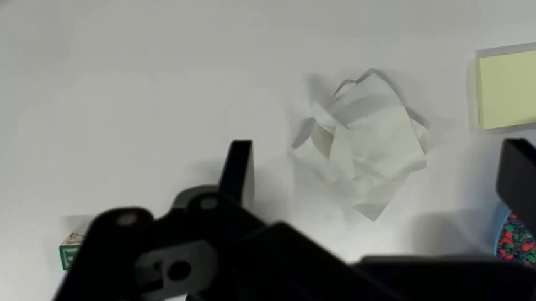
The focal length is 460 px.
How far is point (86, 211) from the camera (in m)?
0.536
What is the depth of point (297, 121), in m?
0.509
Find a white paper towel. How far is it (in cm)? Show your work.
Location: (360, 150)
Opposite edges: (323, 183), (400, 101)
Apparent size = sqrt((400 - 323)^2 + (183 - 101)^2) = 112 px
Physical size ≈ 12.5 cm
Distance from the camera = focal length * physical size / apparent size = 460 * 12.5 / 112 = 51.3 cm
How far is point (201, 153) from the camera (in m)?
0.518
